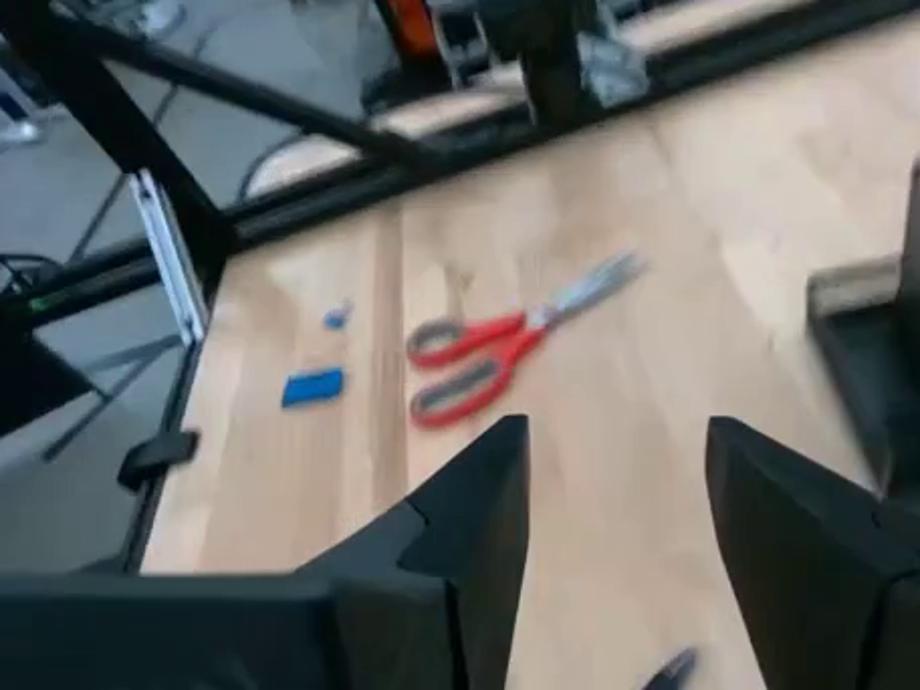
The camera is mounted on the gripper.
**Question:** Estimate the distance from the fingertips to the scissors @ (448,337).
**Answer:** That's about 14.6in.

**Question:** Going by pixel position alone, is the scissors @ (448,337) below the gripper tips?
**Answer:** No.

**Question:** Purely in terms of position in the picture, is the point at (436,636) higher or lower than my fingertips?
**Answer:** The point at (436,636) is lower in the picture.

